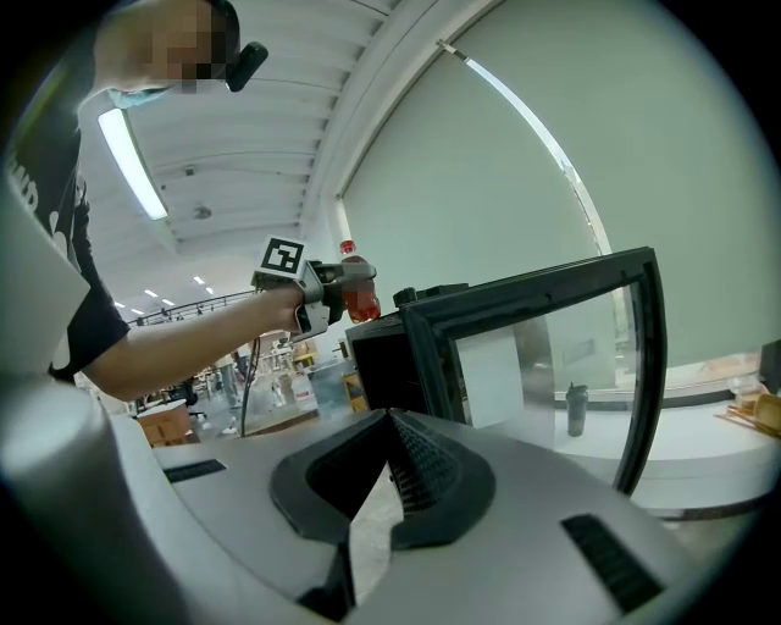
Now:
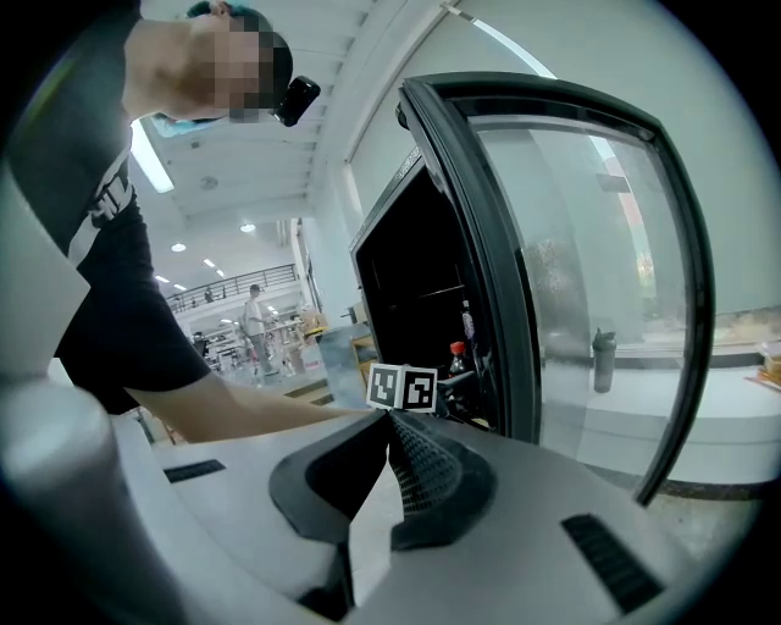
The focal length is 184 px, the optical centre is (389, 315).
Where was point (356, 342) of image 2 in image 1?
[347, 379]
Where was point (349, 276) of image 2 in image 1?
hidden
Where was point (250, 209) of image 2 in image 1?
[242, 236]
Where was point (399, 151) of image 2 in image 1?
[390, 194]
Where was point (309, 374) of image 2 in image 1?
[299, 404]
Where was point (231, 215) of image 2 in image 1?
[222, 240]
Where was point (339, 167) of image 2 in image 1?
[332, 202]
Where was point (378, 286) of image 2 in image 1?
[372, 367]
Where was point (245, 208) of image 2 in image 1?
[237, 234]
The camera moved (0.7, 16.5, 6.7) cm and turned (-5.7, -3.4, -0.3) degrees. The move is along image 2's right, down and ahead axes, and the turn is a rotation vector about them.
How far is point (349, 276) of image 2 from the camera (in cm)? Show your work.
Match in image 1: hidden, so can't triangulate
Depth ≈ 200.0 cm
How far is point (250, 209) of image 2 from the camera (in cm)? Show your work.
Match in image 1: (242, 236)
Lens distortion: too large to triangulate
Depth ≈ 217.7 cm
